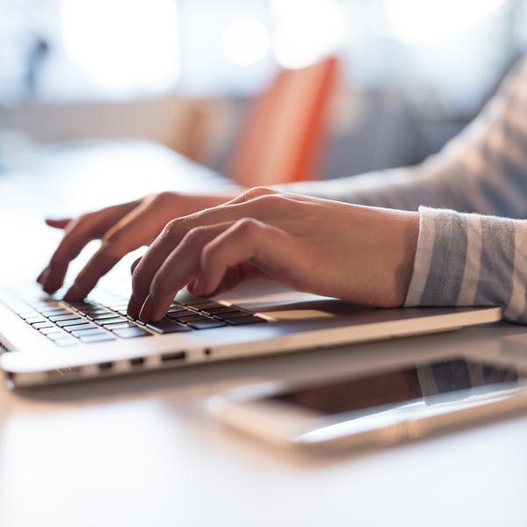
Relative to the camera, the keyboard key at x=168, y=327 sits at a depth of 44.4 cm.
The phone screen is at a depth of 37.0 cm.
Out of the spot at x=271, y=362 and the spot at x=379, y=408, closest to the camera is the spot at x=379, y=408.
